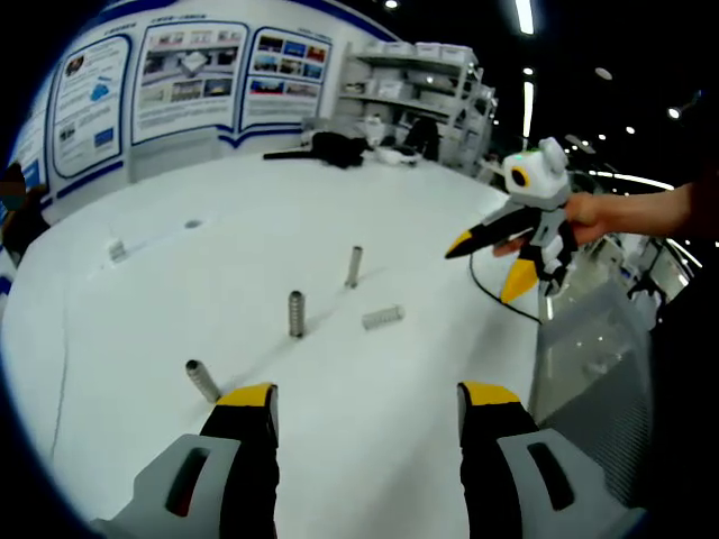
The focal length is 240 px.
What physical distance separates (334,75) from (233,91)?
4.014 ft

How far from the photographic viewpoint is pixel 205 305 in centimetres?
23.6

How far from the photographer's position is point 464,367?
239 millimetres

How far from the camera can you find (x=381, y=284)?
332mm

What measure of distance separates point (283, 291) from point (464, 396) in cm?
24.4

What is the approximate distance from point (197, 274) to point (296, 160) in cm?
74.0

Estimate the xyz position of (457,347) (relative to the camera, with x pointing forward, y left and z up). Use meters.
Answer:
(0.262, -0.114, -0.088)

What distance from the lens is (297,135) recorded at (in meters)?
2.196

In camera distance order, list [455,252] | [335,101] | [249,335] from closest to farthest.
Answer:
[249,335], [455,252], [335,101]

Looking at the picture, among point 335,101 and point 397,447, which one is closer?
point 397,447

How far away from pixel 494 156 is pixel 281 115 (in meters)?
4.630

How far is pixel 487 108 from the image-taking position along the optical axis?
2329mm

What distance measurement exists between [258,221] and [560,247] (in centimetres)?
46.2

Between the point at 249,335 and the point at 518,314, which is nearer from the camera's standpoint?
the point at 249,335

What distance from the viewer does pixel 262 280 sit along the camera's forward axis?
29.3 cm

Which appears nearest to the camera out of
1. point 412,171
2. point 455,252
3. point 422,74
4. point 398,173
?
point 455,252

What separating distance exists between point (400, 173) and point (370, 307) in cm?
83.1

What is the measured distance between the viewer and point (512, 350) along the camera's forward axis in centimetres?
26.8

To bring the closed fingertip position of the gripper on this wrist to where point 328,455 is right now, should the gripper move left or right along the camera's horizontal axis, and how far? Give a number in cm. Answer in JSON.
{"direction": "left", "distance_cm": 3.1}

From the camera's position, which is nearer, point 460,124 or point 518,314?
point 518,314

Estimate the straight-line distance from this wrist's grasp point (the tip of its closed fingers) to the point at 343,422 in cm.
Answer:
9.2

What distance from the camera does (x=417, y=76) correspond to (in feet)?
8.615

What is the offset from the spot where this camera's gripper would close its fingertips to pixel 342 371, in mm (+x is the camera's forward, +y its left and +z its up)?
(100, 24, -34)

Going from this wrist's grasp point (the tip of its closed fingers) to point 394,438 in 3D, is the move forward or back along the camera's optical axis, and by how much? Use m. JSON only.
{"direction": "forward", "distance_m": 0.053}

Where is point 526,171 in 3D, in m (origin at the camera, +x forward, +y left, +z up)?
(0.197, -0.177, 0.113)

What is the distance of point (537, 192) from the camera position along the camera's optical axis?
0.654ft

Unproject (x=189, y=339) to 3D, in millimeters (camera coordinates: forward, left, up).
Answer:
(197, 185, -69)
